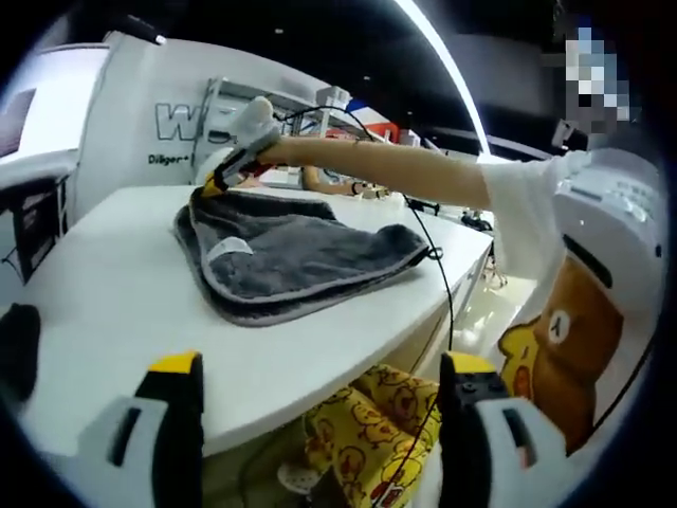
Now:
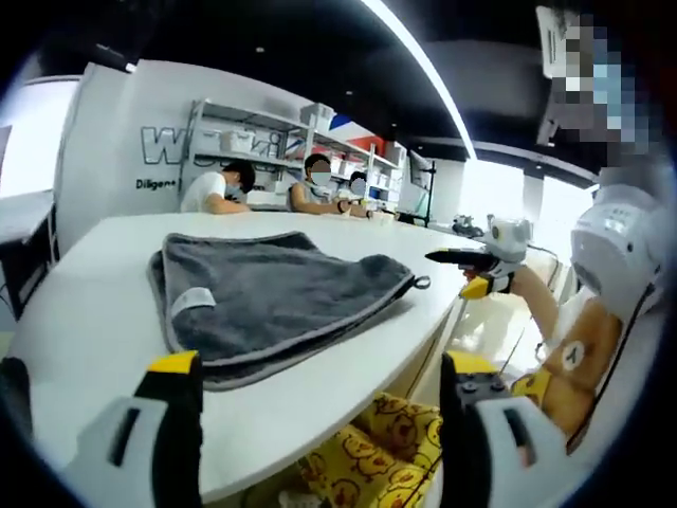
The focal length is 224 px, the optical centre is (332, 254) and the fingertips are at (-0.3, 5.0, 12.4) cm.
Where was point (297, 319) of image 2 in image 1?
[327, 269]
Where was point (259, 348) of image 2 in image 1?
[295, 289]
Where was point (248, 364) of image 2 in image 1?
[284, 302]
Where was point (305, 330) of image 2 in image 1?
[335, 278]
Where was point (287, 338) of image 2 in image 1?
[319, 282]
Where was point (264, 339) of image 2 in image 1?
[299, 282]
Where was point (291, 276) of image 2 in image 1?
[316, 238]
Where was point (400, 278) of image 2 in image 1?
[416, 246]
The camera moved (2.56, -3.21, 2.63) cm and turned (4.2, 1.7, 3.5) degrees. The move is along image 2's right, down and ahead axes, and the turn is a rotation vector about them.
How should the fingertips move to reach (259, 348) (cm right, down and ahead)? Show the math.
Match in image 1: (295, 289)
Lens distortion: too large to triangulate
Depth ≈ 17.3 cm
Right of the camera ≈ -6.2 cm
Down from the camera ≈ 8.1 cm
Offset = (right, down, depth) − fingertips = (-6.2, 8.1, 17.3) − (-0.3, 5.0, 12.4) = (-5.9, 3.1, 4.9) cm
If I closed now, would that point be between the fingertips? no
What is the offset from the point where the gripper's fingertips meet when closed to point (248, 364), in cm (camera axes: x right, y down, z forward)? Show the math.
Match in image 1: (284, 302)
Lens distortion: too large to triangulate
Depth ≈ 16.3 cm
Right of the camera ≈ -7.1 cm
Down from the camera ≈ 9.2 cm
Offset = (right, down, depth) − fingertips = (-7.1, 9.2, 16.3) − (-0.3, 5.0, 12.4) = (-6.8, 4.2, 3.9) cm
If I closed now, would that point be between the fingertips? no
